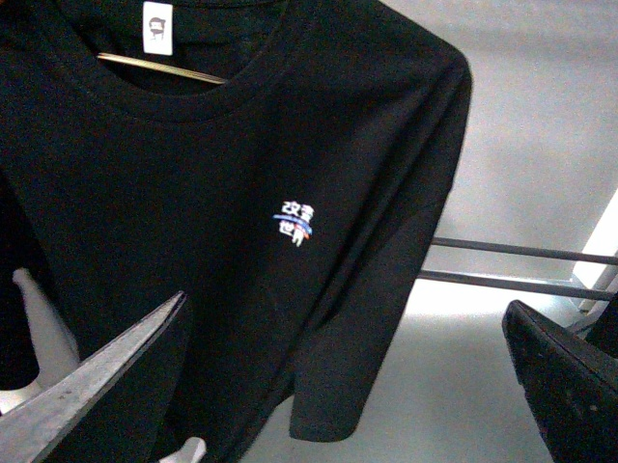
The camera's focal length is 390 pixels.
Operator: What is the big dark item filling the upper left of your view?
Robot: It is a black shirt.
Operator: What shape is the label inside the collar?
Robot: The label is roughly rectangular.
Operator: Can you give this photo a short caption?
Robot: Black shirt hanging before your gripper
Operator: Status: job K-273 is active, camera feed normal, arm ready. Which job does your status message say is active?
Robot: Job K-273
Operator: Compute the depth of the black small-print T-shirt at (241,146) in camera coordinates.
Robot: 0.262 metres
